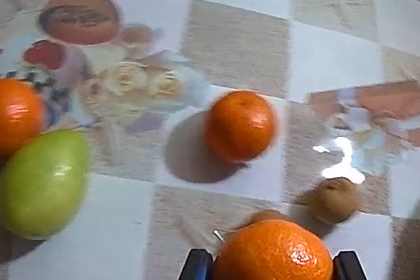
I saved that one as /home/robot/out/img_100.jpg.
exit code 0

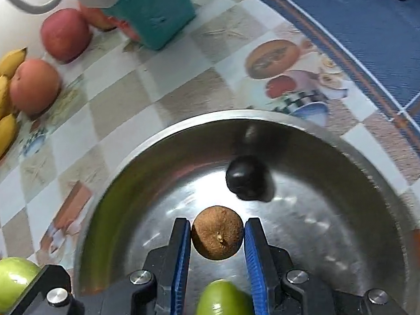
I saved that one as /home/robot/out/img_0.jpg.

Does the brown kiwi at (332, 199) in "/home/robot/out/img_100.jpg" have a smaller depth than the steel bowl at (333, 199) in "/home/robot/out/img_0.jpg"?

nope

